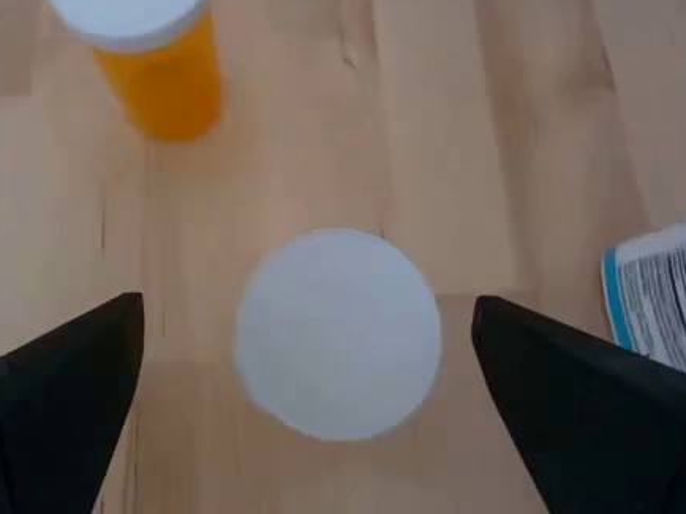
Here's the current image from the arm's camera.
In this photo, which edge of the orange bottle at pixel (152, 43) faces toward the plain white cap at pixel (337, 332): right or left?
right

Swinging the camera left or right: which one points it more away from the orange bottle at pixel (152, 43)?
right

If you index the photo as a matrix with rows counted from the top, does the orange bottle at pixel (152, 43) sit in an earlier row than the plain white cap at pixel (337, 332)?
yes

